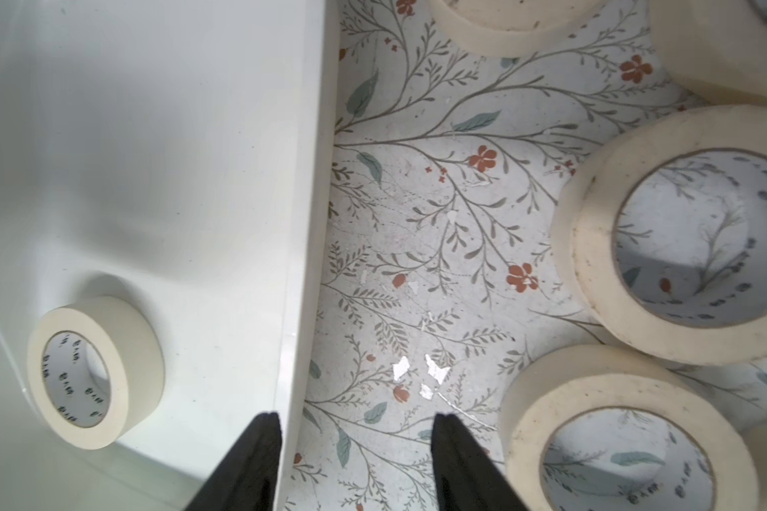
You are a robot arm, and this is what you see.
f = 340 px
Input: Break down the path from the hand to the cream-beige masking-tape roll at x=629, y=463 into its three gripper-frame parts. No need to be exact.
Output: right: 7 inches, down: 5 inches, forward: 3 inches
